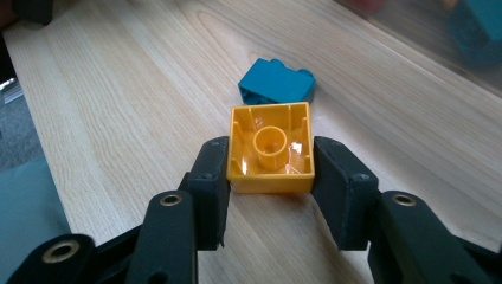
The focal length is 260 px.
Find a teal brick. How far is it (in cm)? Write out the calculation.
Location: (275, 83)
Endpoints: (239, 81), (315, 81)
Size in pixels = 315 - 239 = 76 px
Actual size ≈ 3.5 cm
Distance = focal length · actual size / size in pixels = 260 · 3.5 / 76 = 12.0 cm
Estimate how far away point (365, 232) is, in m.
0.071
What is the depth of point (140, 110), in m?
0.146
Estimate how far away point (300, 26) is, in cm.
15.5
